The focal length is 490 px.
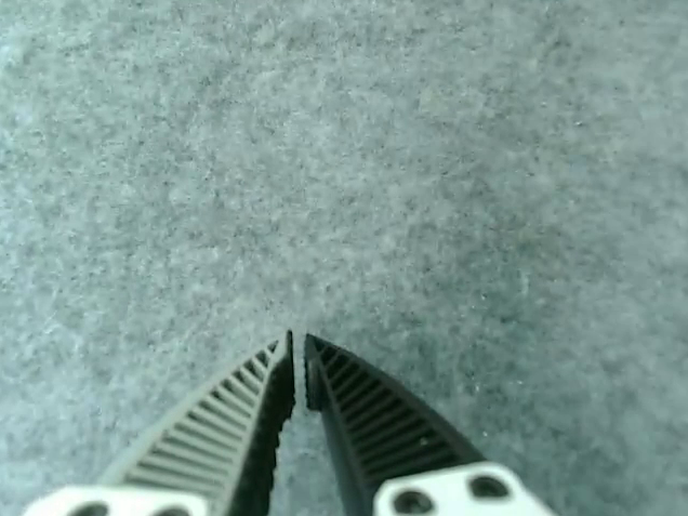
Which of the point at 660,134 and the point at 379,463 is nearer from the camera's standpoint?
the point at 379,463

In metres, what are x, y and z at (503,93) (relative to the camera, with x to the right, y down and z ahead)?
(0.059, -0.061, 0.183)

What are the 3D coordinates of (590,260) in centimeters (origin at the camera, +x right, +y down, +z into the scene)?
(8.2, 0.1, 16.4)

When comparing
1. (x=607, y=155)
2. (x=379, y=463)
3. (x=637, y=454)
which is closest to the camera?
(x=379, y=463)

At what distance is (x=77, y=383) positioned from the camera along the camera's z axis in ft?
0.493

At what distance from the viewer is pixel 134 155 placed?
17.4cm

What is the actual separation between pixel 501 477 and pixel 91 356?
129 millimetres

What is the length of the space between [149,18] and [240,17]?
0.116 feet

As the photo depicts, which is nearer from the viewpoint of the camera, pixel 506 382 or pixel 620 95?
pixel 506 382

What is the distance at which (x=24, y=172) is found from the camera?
0.172 metres

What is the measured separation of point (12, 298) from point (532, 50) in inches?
8.06

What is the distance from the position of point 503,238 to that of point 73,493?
14.0 centimetres

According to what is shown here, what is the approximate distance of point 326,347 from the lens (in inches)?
4.82

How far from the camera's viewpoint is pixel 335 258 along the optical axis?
0.537 feet

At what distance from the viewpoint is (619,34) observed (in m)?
0.192

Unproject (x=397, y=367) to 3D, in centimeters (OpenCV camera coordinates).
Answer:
(1.7, 3.4, 15.3)

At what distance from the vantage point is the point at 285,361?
0.118m

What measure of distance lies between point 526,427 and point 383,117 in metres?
0.115

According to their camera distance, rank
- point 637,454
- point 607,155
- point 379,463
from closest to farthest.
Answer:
1. point 379,463
2. point 637,454
3. point 607,155

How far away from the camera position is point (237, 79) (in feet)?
0.600

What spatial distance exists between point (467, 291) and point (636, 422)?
0.063 meters

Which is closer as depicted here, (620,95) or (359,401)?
(359,401)

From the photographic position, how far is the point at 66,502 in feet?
0.234
